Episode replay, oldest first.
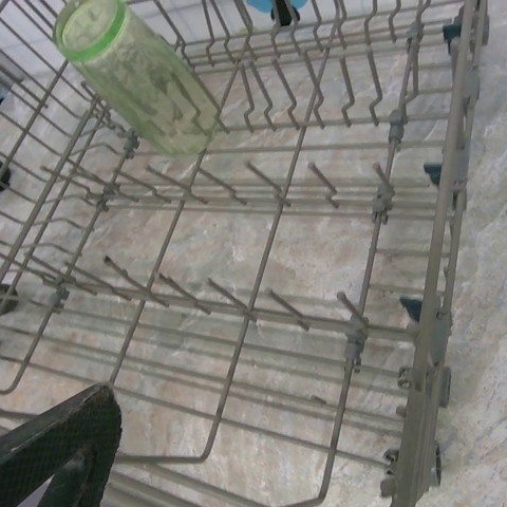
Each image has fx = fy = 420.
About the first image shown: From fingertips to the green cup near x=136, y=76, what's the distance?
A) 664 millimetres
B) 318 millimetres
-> B) 318 millimetres
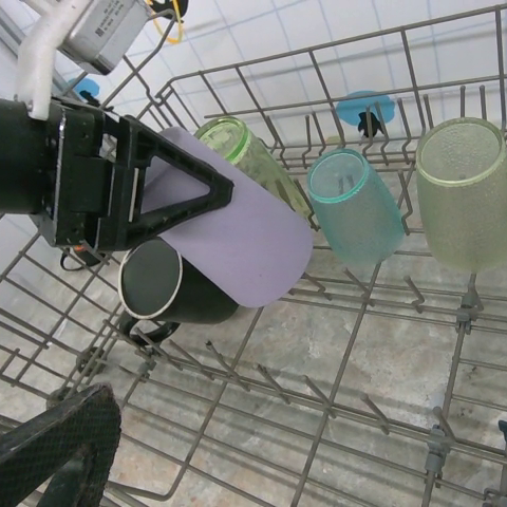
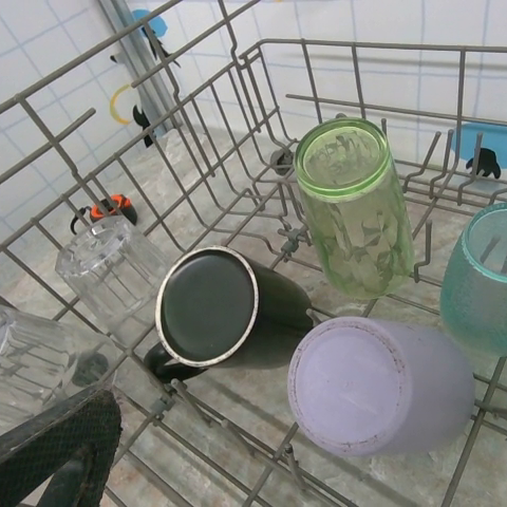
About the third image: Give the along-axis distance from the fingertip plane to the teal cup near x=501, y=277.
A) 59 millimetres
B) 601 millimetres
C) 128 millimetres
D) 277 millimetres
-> C) 128 millimetres
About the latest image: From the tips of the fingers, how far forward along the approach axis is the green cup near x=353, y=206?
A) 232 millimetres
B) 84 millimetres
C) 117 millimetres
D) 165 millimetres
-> D) 165 millimetres
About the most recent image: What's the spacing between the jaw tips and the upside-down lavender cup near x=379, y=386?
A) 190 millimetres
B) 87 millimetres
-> B) 87 millimetres
